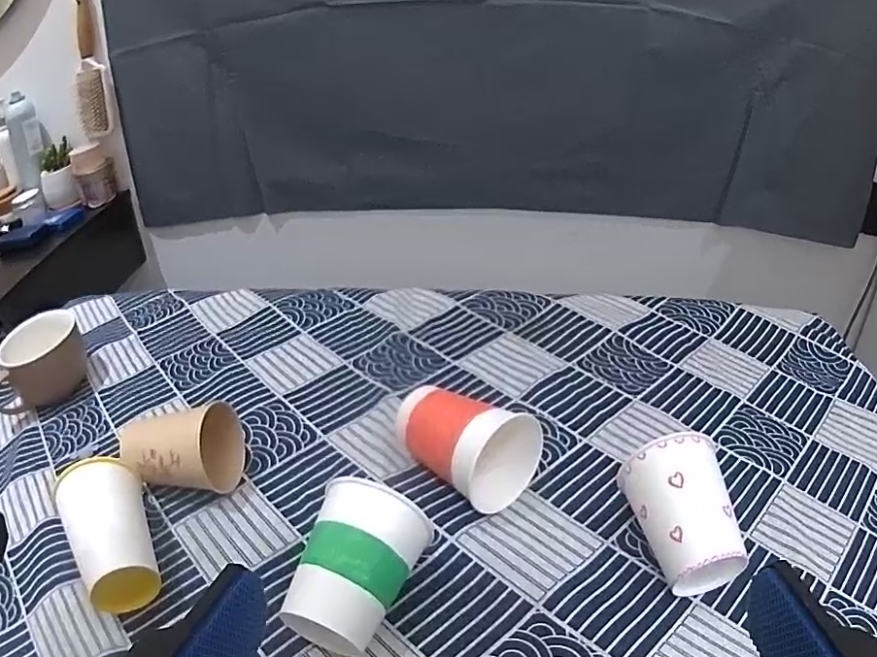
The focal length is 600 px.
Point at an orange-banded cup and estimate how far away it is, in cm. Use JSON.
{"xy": [487, 450], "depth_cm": 39.8}
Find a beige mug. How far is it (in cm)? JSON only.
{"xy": [44, 363], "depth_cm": 45.3}
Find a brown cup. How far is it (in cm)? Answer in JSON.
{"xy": [189, 445], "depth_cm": 38.0}
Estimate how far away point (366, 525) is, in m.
0.328
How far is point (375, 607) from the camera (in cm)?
31.3
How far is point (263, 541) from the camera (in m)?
0.390
